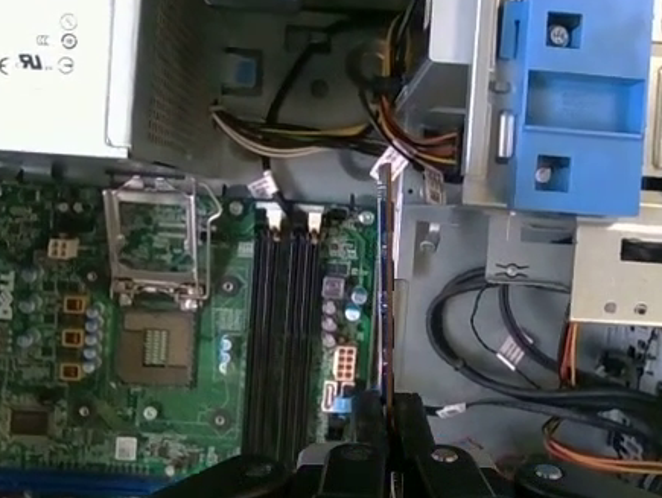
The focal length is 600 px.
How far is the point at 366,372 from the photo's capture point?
0.339 meters

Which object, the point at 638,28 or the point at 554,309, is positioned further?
the point at 554,309

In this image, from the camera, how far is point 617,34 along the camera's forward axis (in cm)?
17.5

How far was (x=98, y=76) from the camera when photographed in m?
0.186

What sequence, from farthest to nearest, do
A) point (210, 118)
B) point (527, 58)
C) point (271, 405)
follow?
point (271, 405) > point (210, 118) > point (527, 58)

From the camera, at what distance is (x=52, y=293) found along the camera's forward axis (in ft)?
1.093

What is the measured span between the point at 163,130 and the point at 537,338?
0.239m

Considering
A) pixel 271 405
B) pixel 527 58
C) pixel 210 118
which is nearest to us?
pixel 527 58

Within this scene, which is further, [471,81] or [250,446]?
[250,446]

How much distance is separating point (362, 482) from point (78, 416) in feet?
0.920

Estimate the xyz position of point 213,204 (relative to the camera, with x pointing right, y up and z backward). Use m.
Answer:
(-0.063, 0.024, -0.326)

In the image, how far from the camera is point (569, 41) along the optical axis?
182 mm

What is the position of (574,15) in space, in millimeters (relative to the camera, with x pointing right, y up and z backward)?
(73, 70, -175)

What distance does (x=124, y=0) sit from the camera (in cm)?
18.5

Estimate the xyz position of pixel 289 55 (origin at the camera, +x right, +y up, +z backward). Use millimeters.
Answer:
(-23, 109, -335)

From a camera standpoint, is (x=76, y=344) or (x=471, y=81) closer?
(x=471, y=81)

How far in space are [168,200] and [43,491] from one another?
0.176 meters

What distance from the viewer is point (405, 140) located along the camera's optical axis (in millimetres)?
299

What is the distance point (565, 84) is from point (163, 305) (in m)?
0.238

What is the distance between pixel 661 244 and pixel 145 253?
0.252 metres

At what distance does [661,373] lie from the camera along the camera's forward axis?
1.020 ft

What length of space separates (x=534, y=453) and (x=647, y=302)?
0.193 meters

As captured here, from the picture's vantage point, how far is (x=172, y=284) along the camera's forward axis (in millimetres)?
328
